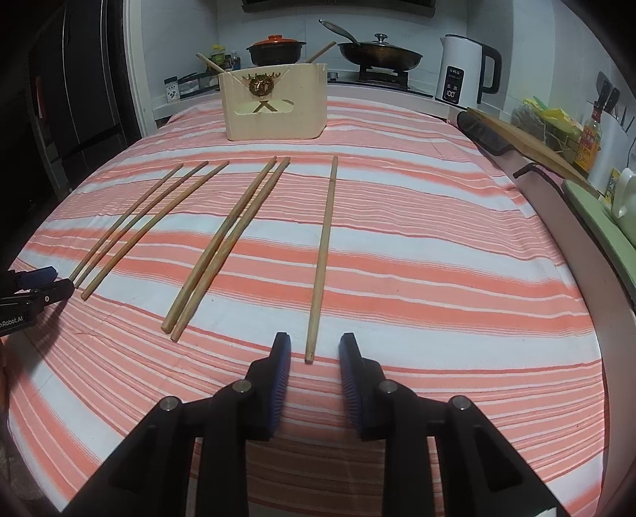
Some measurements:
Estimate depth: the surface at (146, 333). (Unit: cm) It's roughly 12.5 cm from the lens.
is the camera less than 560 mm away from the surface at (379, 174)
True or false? True
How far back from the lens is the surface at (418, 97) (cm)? I'd estimate 50.0 cm.
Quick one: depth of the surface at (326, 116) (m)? Estimated at 0.365 m.
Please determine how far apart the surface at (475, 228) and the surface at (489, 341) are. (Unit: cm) ~11.8 cm
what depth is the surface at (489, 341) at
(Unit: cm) That's 12.0 cm.
